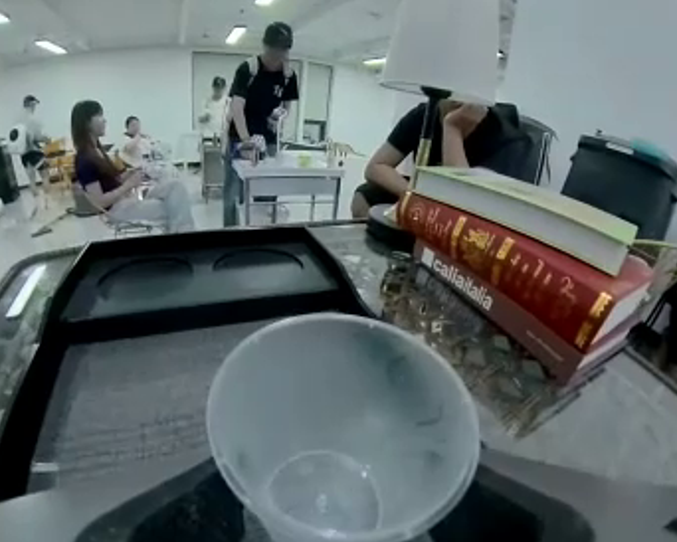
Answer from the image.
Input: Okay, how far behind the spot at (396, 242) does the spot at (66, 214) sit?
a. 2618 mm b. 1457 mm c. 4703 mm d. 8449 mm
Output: a
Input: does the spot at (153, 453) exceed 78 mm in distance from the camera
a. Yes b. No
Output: a
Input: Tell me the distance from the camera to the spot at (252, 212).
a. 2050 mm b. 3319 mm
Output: a
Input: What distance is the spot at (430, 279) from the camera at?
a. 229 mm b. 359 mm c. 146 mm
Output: b
